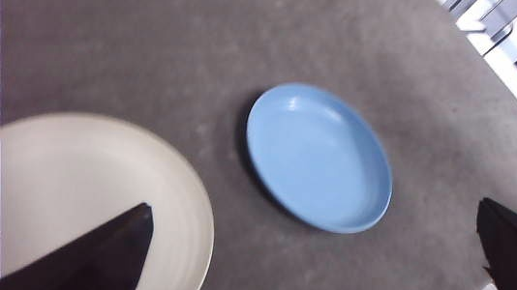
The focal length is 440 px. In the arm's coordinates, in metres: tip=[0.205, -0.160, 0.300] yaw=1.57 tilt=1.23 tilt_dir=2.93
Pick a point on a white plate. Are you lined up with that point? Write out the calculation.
White plate: at (76, 169)
Going straight down, the gripper lands: below the image
Error right in the image ≈ -0.085 m
Error up in the image ≈ 0.169 m
Image right, in the arm's axes = (cos(yaw), sin(yaw)) = (cos(1.57), sin(1.57)) = (0.001, 1.000)
Image up, in the arm's axes = (-sin(yaw), cos(yaw)) = (-1.000, 0.001)
Move = error right × image right + error up × image up = -0.085 × (0.001, 1.000) + 0.169 × (-1.000, 0.001) = (-0.169, -0.085) m
Target = tip + move = (0.205, -0.160) + (-0.169, -0.085) = (0.036, -0.245) m
Length of the move = √((-0.169)² + (-0.085)²) = 0.189 m
Lined up (within 0.02 m)? 0.189 ≥ 0.02, so no
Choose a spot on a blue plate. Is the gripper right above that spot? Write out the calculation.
Blue plate: at (319, 158)
Going straight down, the gripper lands: below the image
Error right in the image ≈ 0.155 m
Error up in the image ≈ 0.278 m
Image right, in the arm's axes = (cos(yaw), sin(yaw)) = (cos(1.57), sin(1.57)) = (0.001, 1.000)
Image up, in the arm's axes = (-sin(yaw), cos(yaw)) = (-1.000, 0.001)
Move = error right × image right + error up × image up = 0.155 × (0.001, 1.000) + 0.278 × (-1.000, 0.001) = (-0.278, 0.155) m
Target = tip + move = (0.205, -0.160) + (-0.278, 0.155) = (-0.073, -0.005) m
Length of the move = √((-0.278)² + 0.155²) = 0.318 m
Lined up (within 0.02 m)? 0.318 ≥ 0.02, so no
